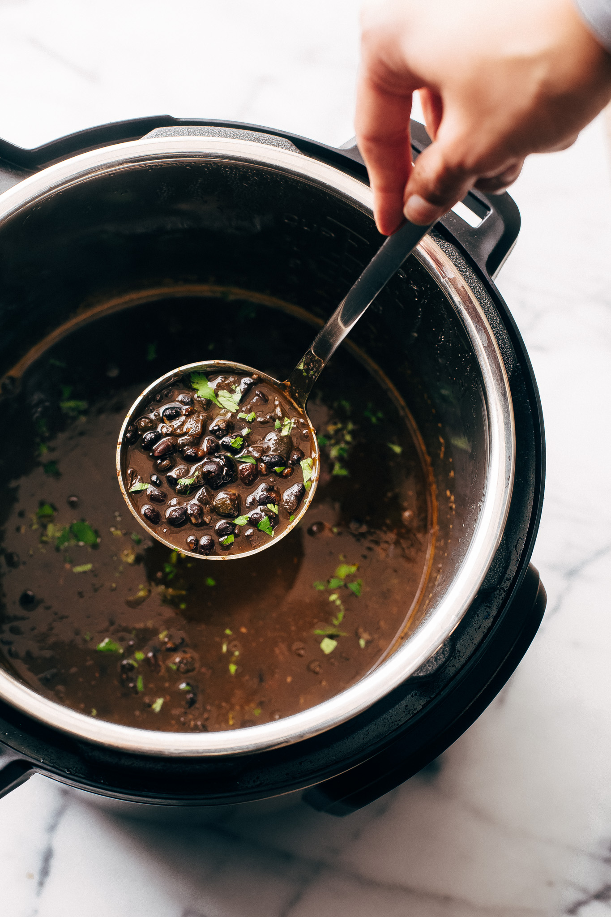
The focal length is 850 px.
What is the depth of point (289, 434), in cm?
41.5
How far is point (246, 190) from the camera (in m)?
0.402
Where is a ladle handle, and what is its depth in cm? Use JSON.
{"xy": [352, 307], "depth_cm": 37.3}
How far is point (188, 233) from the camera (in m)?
0.438
